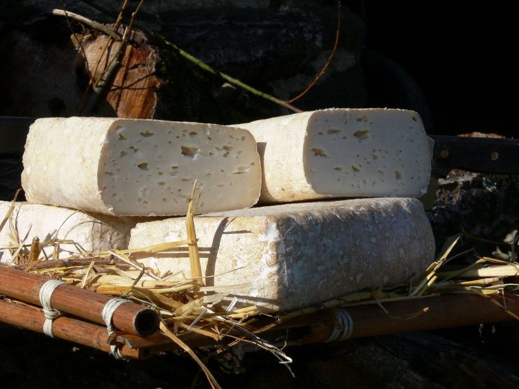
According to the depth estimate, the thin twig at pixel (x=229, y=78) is 131.4 cm from the camera.
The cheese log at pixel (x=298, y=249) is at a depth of 78.6 cm.
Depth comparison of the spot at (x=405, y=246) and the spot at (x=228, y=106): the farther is the spot at (x=228, y=106).
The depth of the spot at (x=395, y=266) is 86.8 cm.
